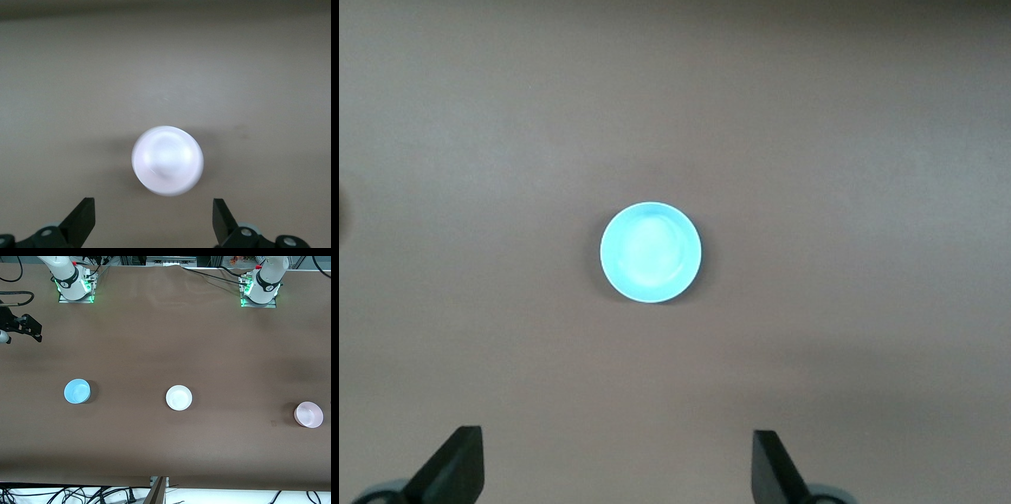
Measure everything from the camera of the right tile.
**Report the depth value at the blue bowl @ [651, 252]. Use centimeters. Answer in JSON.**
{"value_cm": 58.6}

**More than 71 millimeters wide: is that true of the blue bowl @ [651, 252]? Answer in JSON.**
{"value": true}

